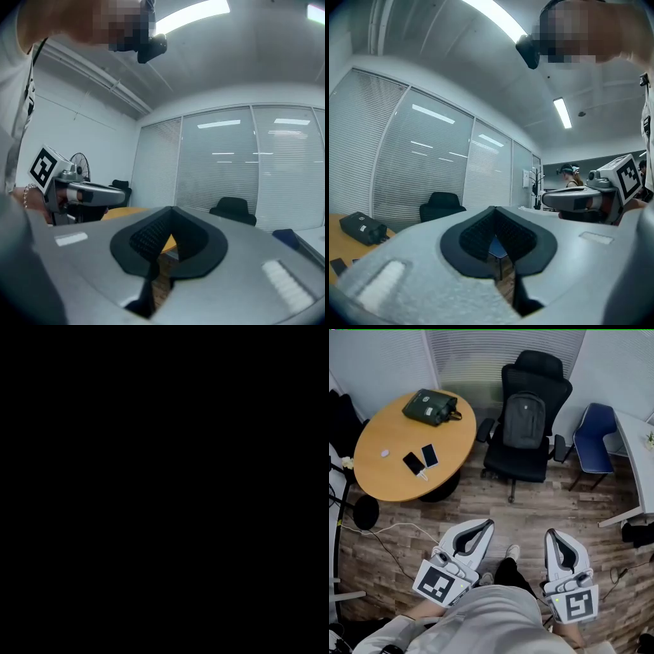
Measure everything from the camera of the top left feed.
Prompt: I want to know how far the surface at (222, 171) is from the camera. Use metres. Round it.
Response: The z-distance from the camera to the surface at (222, 171) is 1.05m.

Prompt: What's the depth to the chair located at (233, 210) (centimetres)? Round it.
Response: The range from the camera to the chair located at (233, 210) is 79cm.

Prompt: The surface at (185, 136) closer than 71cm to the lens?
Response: No

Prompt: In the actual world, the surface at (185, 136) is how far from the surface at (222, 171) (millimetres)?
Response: The segment joining the surface at (185, 136) and the surface at (222, 171) has a length of 771mm.

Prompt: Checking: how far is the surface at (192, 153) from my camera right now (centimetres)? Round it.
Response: Relative to the camera, the surface at (192, 153) sits at a depth of 134cm.

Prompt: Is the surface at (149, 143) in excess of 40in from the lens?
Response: Yes

